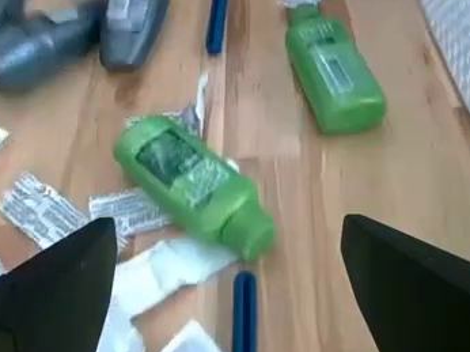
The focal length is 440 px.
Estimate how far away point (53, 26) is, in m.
0.302
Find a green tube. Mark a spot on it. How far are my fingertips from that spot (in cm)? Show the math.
Where the fingertips would meet: pixel (238, 231), depth ≈ 10.9 cm
Green tube: pixel (196, 188), depth ≈ 22.0 cm
Ahead = object depth − fingertip depth = 22.0 − 10.9 = 11.1 cm
Right of the fingertips ≈ -1.0 cm
Down from the fingertips ≈ -0.2 cm
Total distance = √(ahead² + right² + down²) = √(11.1² + (-1.0)² + (-0.2)²) = 11.1 cm
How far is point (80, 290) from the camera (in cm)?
8.0
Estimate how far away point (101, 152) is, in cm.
26.4
